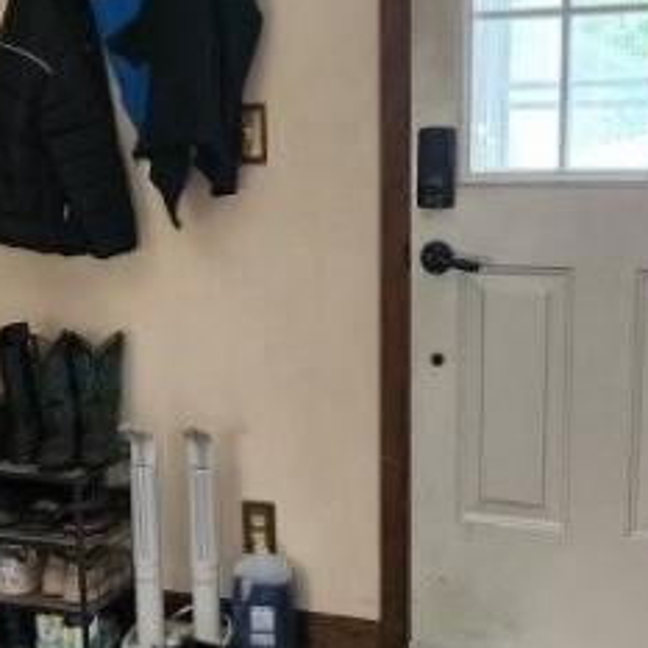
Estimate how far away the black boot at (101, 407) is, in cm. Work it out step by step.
Opposite edges: (103, 337), (103, 465)
Real span: about 28.1 cm
Span in pixels = 465 - 337 = 128 px
Focal length: about 1370 px
Depth = focal length * real span / span in pixels = 1370 * 28.1 / 128 = 300.8 cm
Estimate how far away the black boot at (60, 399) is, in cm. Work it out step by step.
Opposite edges: (56, 334), (62, 468)
Real span: about 29.2 cm
Span in pixels = sqrt((62 - 56)^2 + (468 - 334)^2) = 134 px
Depth = focal length * real span / span in pixels = 1370 * 29.2 / 134 = 298.5 cm
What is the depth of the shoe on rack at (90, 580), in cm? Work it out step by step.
Opposite edges: (39, 576), (130, 576)
Real span: about 20.2 cm
Span in pixels = 130 - 39 = 91 px
Depth = focal length * real span / span in pixels = 1370 * 20.2 / 91 = 304.1 cm
